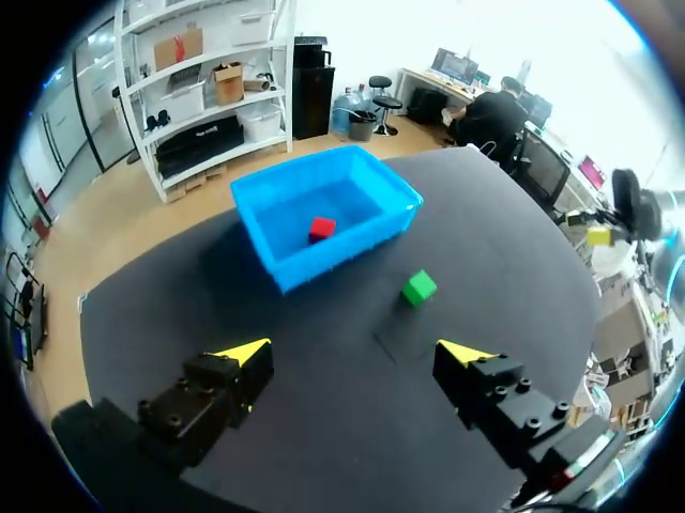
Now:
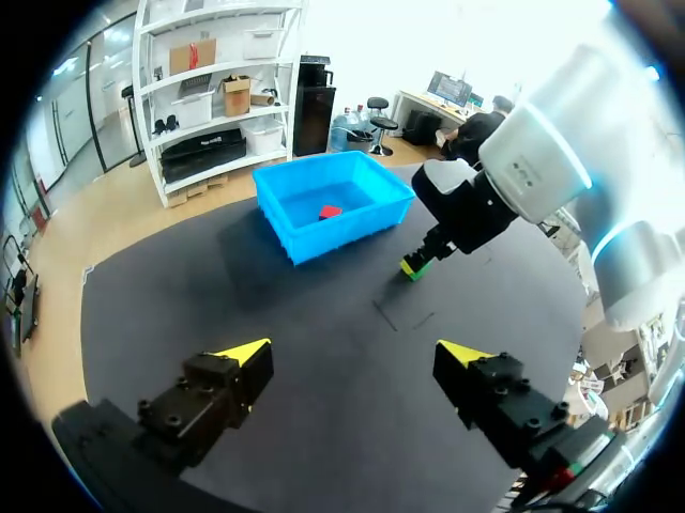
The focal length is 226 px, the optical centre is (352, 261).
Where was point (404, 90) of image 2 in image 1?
[406, 68]
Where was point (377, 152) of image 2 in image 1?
[381, 132]
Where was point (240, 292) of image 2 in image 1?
[228, 326]
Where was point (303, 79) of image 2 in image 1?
[299, 60]
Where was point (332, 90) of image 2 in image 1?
[331, 70]
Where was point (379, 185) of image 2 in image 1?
[380, 186]
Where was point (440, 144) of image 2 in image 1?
[447, 123]
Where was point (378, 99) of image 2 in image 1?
[380, 78]
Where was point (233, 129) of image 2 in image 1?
[229, 117]
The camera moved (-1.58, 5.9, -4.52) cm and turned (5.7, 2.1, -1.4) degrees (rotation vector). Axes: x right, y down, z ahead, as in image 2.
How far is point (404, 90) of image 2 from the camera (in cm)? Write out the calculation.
Match in image 1: (406, 68)
Lens distortion: too large to triangulate
Depth ≈ 205.6 cm
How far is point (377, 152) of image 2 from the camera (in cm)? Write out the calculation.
Match in image 1: (381, 132)
Lens distortion: too large to triangulate
Depth ≈ 222.6 cm
